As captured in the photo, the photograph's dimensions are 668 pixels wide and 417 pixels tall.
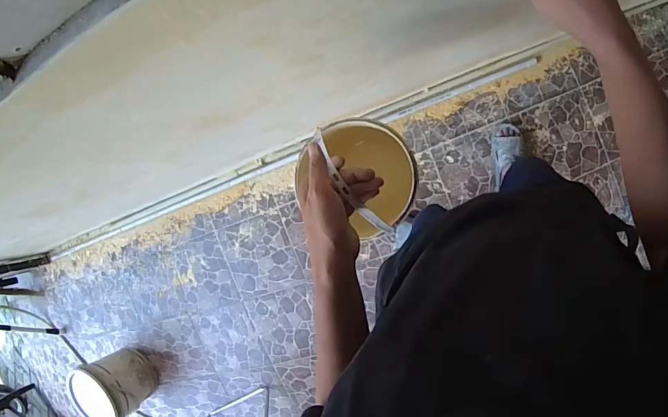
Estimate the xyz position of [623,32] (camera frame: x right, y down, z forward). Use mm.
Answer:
(227, -132, 257)

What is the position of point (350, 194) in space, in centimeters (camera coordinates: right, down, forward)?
(2.0, -1.6, 51.5)

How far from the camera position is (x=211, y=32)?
1.565 ft

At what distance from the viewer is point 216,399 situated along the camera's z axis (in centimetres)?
178.3

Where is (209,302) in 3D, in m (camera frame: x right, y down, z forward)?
(-0.521, 0.403, 1.701)

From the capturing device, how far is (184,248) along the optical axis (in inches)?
67.82

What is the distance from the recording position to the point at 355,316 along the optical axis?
46.2 centimetres

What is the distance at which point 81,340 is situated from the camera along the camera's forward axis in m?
1.987

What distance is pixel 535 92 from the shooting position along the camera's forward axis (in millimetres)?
1305

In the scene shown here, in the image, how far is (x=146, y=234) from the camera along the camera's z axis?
1.766 meters

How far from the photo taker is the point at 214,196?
1.667m

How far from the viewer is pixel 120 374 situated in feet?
5.384
